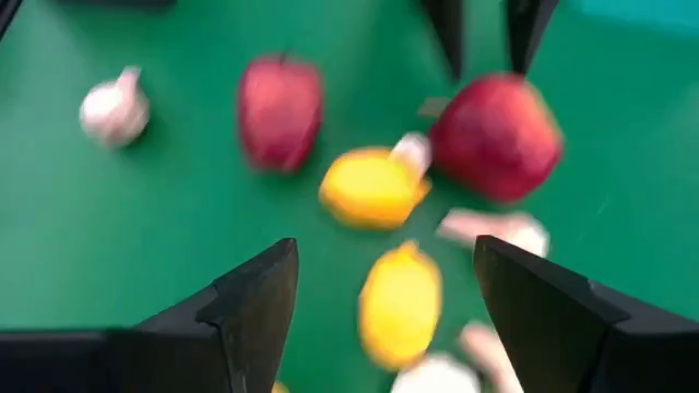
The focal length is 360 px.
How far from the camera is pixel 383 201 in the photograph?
0.23 meters

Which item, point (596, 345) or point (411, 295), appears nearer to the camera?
point (596, 345)

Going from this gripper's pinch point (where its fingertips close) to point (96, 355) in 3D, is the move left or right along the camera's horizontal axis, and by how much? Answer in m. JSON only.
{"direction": "left", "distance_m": 0.038}

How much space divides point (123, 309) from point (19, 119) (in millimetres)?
179

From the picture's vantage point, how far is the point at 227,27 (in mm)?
320

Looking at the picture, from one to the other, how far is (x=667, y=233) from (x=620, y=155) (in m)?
0.07

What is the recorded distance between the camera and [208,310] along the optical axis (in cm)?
6.6

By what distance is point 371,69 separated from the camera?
0.32m

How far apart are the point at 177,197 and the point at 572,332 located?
0.878ft

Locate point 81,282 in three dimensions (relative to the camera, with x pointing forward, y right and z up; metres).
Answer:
(0.247, -0.187, -0.060)

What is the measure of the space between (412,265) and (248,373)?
15.8 cm

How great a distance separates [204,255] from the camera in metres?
0.26

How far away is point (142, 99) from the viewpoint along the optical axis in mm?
267

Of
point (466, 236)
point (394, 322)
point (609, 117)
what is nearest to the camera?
point (394, 322)

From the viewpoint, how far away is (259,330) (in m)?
0.08

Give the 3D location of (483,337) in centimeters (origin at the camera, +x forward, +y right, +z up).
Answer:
(23.1, 8.9, -9.2)

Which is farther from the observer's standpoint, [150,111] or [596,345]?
[150,111]

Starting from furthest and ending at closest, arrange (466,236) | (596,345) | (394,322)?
(466,236), (394,322), (596,345)

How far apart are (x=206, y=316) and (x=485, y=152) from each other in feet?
0.72

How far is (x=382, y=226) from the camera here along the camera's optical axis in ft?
0.88

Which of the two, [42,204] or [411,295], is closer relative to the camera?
[411,295]

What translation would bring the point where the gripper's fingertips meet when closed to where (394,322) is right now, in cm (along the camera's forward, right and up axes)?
(9.7, 1.7, -5.5)

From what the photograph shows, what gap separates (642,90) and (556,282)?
368mm

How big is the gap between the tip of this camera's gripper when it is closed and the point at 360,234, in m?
0.16

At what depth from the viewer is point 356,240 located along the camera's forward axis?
0.27 metres

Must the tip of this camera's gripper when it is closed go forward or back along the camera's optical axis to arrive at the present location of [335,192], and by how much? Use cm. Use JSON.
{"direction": "forward", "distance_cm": 12.9}

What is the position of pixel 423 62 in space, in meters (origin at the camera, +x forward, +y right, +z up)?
(0.321, 0.068, 0.121)
